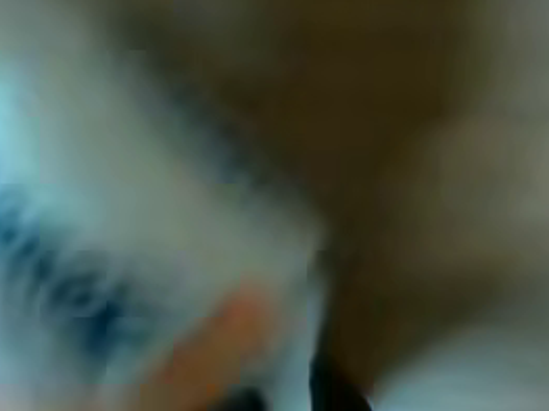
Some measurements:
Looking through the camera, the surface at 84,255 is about 8 cm away.
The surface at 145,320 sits 9 cm from the camera.
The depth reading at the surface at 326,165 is 8 cm.
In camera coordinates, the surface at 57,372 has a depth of 9 cm.
